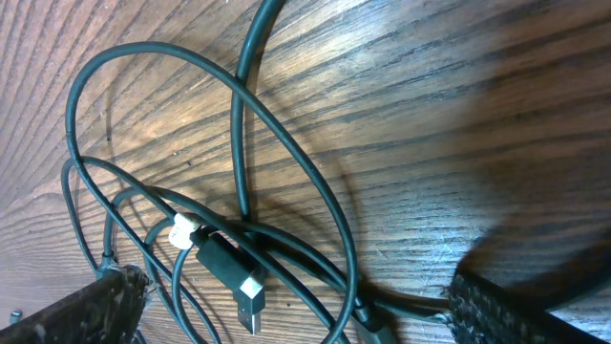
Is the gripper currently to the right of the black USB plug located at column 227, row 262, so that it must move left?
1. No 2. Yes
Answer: 2
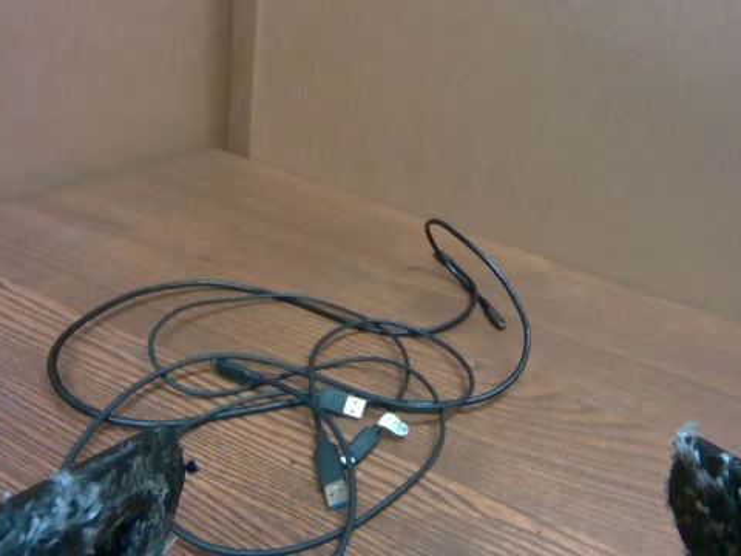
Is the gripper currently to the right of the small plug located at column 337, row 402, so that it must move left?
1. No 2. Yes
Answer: 2
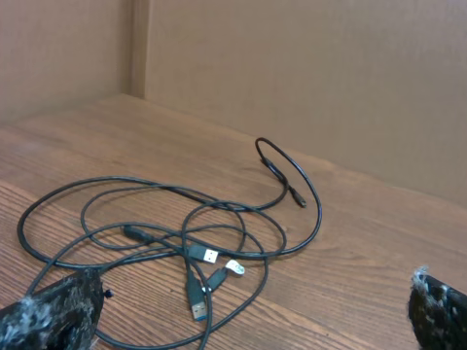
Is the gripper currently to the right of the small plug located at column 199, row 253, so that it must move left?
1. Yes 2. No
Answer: 1
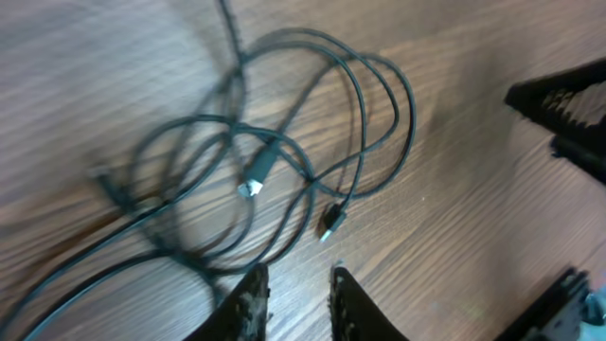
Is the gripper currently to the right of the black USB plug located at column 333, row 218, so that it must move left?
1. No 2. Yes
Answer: 1
